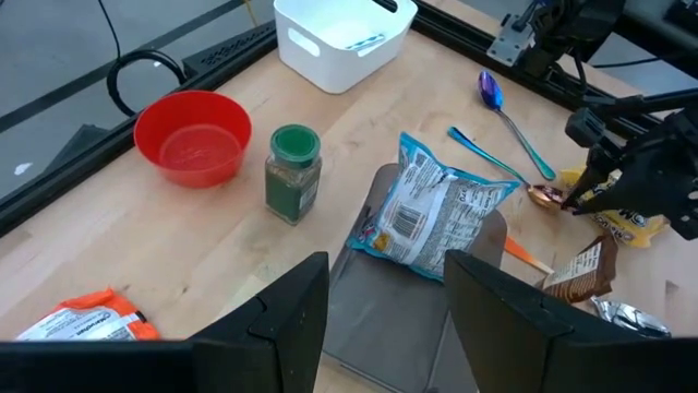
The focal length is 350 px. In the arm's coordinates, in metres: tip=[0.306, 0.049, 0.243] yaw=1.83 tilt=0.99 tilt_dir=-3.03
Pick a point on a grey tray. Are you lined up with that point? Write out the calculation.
Grey tray: pixel (381, 326)
Going straight down, the gripper lands at: (300, 384)
Error right in the image ≈ 0.073 m
Error up in the image ≈ 0.052 m
Image right, in the arm's axes = (cos(yaw), sin(yaw)) = (cos(1.83), sin(1.83)) = (-0.256, 0.967)
Image up, in the arm's axes = (-sin(yaw), cos(yaw)) = (-0.967, -0.256)
Move = error right × image right + error up × image up = 0.073 × (-0.256, 0.967) + 0.052 × (-0.967, -0.256) = (-0.069, 0.057) m
New position = tip + move = (0.306, 0.049) + (-0.069, 0.057) = (0.237, 0.106) m
Distance to move = √((-0.069)² + 0.057²) = 0.089 m
Lined up (within 0.02 m)? 0.089 ≥ 0.02, so no
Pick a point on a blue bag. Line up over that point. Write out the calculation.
Blue bag: pixel (430, 207)
Going straight down, the gripper lands at: (300, 384)
Error right in the image ≈ 0.094 m
Error up in the image ≈ 0.131 m
Image right, in the arm's axes = (cos(yaw), sin(yaw)) = (cos(1.83), sin(1.83)) = (-0.256, 0.967)
Image up, in the arm's axes = (-sin(yaw), cos(yaw)) = (-0.967, -0.256)
Move = error right × image right + error up × image up = 0.094 × (-0.256, 0.967) + 0.131 × (-0.967, -0.256) = (-0.151, 0.057) m
New position = tip + move = (0.306, 0.049) + (-0.151, 0.057) = (0.155, 0.106) m
Distance to move = √((-0.151)² + 0.057²) = 0.161 m
Lined up before moving (within 0.02 m)? 0.161 ≥ 0.02, so no
